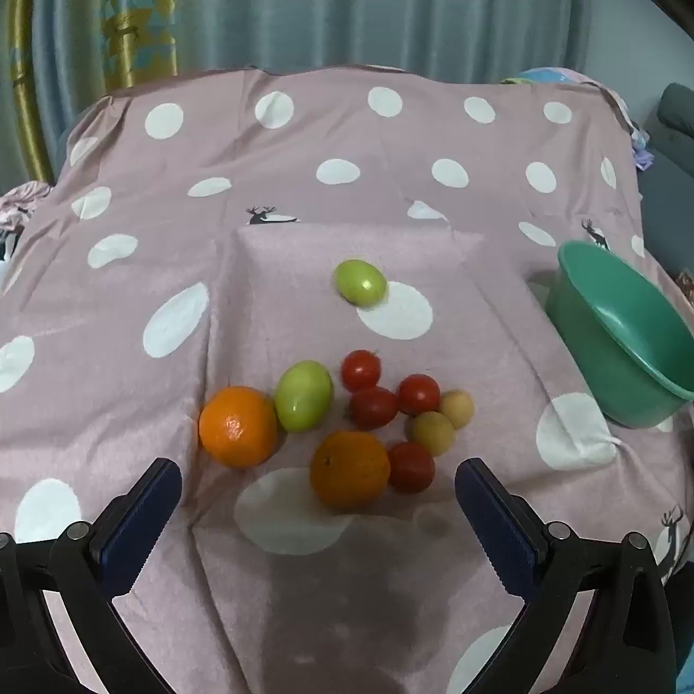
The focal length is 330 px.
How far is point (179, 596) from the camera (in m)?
0.12
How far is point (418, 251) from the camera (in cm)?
31.2
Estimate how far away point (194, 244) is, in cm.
32.5
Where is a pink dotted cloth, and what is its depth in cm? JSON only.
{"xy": [268, 176], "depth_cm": 45.6}
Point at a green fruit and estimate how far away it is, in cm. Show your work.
Pixel: (303, 395)
Edges: (294, 365), (314, 428)
Apparent size = sqrt((314 - 294)^2 + (428 - 365)^2) = 66 px
True size ≈ 4.0 cm
Depth = focal length * true size / apparent size = 330 * 4.0 / 66 = 20.0 cm
